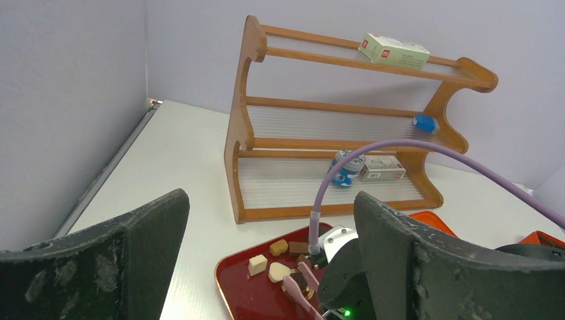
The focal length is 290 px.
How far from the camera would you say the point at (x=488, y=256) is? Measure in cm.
That's 6.7 cm.
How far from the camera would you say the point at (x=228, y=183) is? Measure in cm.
That's 58.9 cm.
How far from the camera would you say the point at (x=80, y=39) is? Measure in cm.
That's 42.8 cm.
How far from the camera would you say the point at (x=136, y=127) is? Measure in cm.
That's 71.8 cm.
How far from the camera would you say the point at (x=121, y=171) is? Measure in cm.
That's 54.7 cm.
